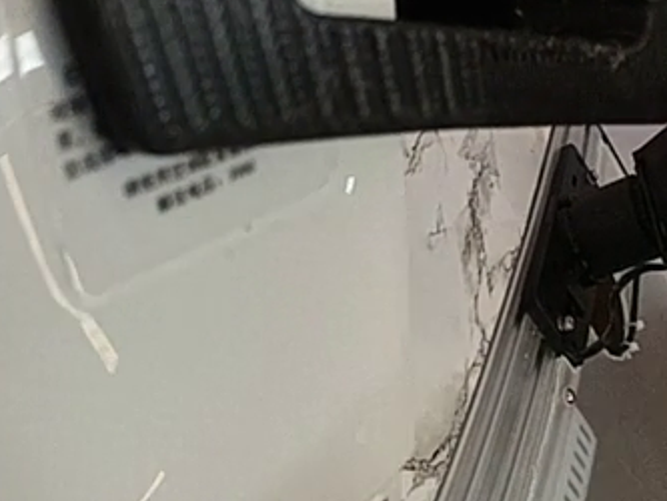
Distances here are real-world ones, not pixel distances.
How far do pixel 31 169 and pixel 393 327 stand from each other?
4.7 centimetres

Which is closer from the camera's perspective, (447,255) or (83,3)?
(83,3)

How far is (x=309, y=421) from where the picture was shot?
0.068m

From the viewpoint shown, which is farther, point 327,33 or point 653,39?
point 653,39

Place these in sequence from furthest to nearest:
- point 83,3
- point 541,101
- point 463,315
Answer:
point 463,315
point 541,101
point 83,3

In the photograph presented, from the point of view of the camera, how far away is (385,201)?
0.228 ft

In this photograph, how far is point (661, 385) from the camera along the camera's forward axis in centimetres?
54.9

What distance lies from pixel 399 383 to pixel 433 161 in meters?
0.314

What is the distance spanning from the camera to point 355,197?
65mm

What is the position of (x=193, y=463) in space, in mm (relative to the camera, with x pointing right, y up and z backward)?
(-12, -19, -57)

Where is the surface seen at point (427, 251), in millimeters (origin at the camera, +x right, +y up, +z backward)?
(49, -1, -351)

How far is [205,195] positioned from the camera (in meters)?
0.051

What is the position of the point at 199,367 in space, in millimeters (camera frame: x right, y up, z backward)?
(-11, -10, -55)

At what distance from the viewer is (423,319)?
33.0 cm

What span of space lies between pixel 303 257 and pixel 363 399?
22mm

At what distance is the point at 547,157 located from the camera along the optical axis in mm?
513

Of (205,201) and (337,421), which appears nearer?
(205,201)

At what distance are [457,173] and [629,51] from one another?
33.3 cm

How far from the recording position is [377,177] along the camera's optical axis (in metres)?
0.067

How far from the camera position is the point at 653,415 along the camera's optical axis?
51.4 centimetres

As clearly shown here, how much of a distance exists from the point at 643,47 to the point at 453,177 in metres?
0.326

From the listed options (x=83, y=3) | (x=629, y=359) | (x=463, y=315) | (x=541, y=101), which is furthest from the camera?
(x=629, y=359)

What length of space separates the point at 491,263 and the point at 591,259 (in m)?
0.105
